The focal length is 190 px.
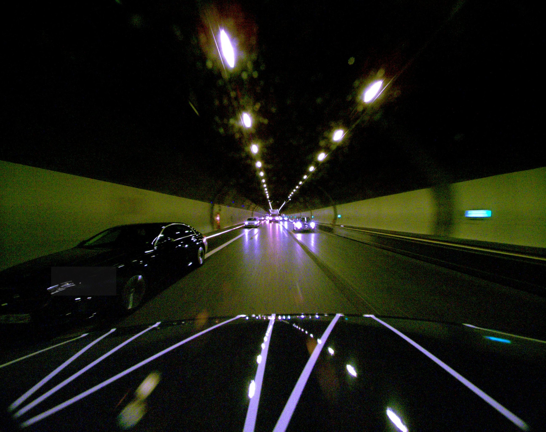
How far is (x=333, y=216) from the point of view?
32.8 meters

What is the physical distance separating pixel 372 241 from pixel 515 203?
5722 millimetres

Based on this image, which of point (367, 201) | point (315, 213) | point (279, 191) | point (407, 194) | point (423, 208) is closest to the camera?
point (423, 208)

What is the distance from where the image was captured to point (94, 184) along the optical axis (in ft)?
23.4

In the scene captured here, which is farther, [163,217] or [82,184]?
[163,217]

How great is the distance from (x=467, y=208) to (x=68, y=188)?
1714cm

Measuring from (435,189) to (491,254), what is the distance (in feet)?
19.6

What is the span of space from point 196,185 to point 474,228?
17.3 m

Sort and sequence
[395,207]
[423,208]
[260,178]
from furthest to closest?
[260,178] > [395,207] > [423,208]

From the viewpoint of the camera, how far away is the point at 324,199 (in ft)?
115

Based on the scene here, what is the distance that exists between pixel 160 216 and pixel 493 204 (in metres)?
17.0

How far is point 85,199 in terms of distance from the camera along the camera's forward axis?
6.91 m

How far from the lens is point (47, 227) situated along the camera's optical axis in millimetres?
5787

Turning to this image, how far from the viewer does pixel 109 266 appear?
321cm

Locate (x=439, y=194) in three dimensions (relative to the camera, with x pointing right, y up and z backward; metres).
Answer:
(9.89, 1.38, -11.44)

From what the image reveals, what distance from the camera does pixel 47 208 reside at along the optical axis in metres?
5.79

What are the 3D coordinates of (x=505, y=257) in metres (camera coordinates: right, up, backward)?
(7.84, -1.32, -6.51)

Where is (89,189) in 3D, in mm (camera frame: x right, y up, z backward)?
(-6731, 1025, -7000)

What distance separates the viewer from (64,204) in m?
6.23

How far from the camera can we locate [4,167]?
471 cm

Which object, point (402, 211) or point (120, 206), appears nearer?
point (120, 206)

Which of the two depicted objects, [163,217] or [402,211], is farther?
[402,211]

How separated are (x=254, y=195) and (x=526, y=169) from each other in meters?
36.7
